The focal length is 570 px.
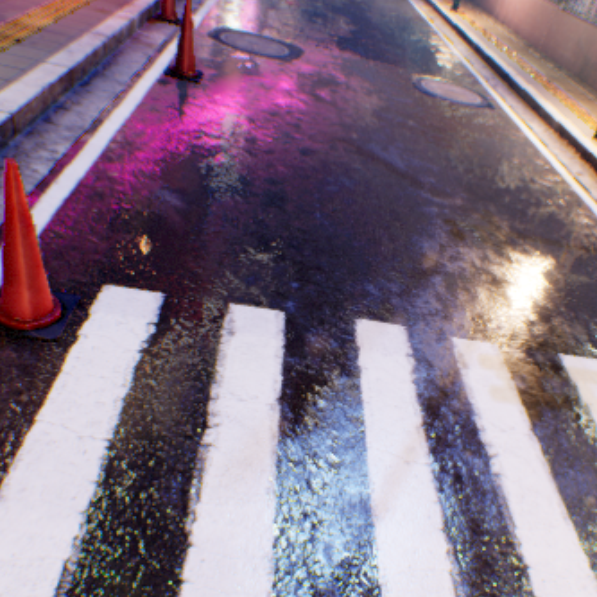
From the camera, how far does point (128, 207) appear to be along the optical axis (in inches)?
171

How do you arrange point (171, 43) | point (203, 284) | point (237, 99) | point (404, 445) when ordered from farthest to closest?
point (171, 43) → point (237, 99) → point (203, 284) → point (404, 445)

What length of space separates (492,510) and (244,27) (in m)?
9.44

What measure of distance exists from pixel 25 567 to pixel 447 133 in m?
6.97

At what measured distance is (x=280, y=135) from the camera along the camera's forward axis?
621 cm

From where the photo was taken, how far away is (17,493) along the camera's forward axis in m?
2.34

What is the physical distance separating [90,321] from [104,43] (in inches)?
187

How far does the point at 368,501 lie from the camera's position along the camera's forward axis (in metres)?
2.55

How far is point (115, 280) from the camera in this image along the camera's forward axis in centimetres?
360

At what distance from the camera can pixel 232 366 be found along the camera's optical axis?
3143 mm

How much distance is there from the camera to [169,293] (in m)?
3.59

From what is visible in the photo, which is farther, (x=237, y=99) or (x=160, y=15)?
(x=160, y=15)

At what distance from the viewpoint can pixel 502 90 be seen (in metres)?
10.6

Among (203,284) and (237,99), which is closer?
(203,284)

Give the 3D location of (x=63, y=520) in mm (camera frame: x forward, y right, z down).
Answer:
(2271, -884, 859)

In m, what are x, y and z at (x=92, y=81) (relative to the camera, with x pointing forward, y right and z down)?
(6.30, -2.05, -2.19)

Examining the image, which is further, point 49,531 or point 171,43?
point 171,43

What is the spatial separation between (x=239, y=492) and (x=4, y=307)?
1579mm

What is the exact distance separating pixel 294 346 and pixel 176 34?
6.86 metres

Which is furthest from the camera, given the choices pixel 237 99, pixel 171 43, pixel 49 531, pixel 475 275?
pixel 171 43

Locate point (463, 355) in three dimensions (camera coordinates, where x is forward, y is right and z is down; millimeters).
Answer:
(3587, 1077, 375)

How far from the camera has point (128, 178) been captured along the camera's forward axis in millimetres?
4727

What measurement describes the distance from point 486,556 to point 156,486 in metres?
1.46
